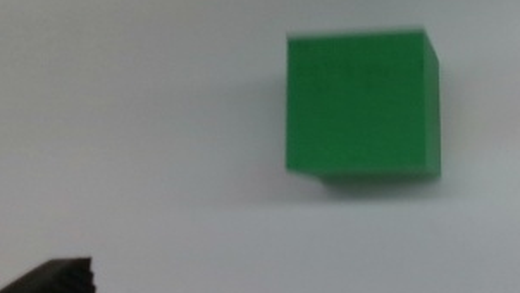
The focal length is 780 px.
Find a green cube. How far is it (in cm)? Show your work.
Location: (360, 74)
Edge pixels: (363, 33), (363, 178)
Size in pixels = 178 - 33 = 145 px
True size: about 4.9 cm
Depth = focal length * true size / size in pixels = 780 * 4.9 / 145 = 26.4 cm
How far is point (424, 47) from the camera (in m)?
0.261
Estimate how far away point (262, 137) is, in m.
0.321
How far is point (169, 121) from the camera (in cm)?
33.0
